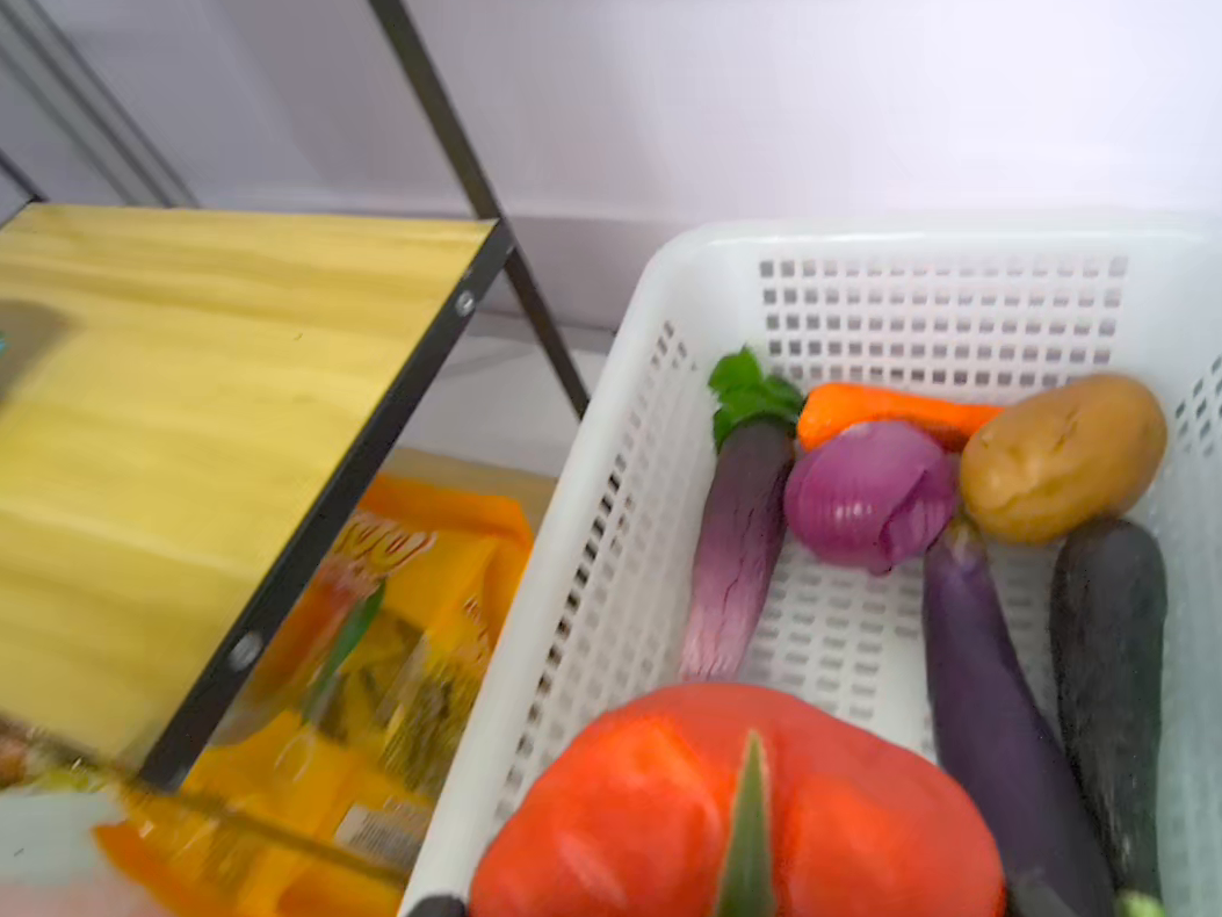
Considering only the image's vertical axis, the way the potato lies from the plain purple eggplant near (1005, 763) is up.
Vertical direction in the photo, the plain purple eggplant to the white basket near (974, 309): up.
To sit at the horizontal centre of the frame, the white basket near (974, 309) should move left.
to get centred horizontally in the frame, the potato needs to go left.
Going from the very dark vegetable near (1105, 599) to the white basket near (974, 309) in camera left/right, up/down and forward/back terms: 31mm left, 118mm up and 63mm forward.
